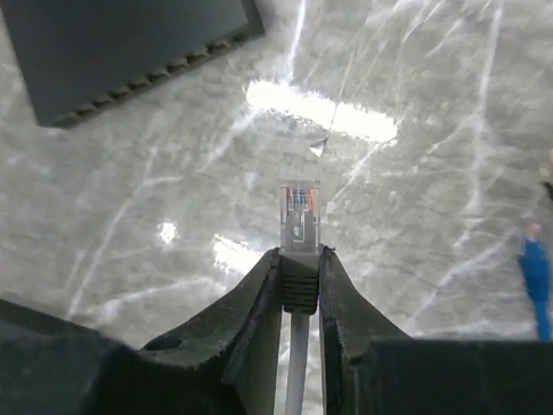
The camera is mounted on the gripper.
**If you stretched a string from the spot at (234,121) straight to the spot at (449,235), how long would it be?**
14.5 cm.

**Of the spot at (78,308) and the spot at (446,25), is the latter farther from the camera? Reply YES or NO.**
NO.

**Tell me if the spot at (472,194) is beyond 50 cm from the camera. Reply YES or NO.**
NO.

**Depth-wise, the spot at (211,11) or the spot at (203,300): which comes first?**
The spot at (211,11).

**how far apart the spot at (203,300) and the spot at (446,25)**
22.1 cm.

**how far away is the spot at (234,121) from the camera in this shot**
28.0 cm.

